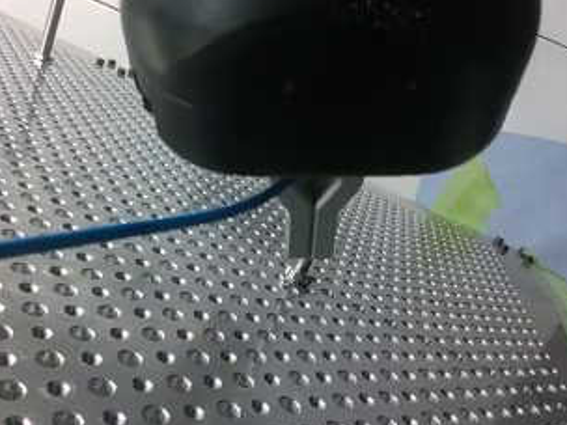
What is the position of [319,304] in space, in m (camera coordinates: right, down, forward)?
(0.020, 0.052, 0.315)

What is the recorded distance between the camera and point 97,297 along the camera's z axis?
229 mm

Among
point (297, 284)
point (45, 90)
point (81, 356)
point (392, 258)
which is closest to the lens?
point (81, 356)

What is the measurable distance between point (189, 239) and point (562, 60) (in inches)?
44.32

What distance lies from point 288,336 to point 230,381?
0.193ft

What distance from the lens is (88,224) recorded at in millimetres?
286

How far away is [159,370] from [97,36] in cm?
114.1

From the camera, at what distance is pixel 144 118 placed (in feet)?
1.762

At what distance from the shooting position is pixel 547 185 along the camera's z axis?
99.9 cm

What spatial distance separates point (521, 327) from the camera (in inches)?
16.48

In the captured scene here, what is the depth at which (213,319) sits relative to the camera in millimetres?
250

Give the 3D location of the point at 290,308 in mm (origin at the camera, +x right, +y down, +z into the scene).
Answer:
(3, 50, 292)

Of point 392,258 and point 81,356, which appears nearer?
point 81,356

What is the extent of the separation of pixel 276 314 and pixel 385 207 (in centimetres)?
35.2

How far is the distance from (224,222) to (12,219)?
0.138 m

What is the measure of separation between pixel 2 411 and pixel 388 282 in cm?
27.9

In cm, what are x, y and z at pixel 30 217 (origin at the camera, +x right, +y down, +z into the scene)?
(-12.1, 0.2, 26.8)

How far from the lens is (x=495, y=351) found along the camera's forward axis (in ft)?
1.159

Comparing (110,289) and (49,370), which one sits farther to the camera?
(110,289)

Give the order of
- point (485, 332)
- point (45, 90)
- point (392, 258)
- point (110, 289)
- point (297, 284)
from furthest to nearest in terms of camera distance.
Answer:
point (45, 90) → point (392, 258) → point (485, 332) → point (297, 284) → point (110, 289)

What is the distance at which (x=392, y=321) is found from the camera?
1.086 feet

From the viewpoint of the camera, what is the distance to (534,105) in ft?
4.021

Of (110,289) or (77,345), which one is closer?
(77,345)
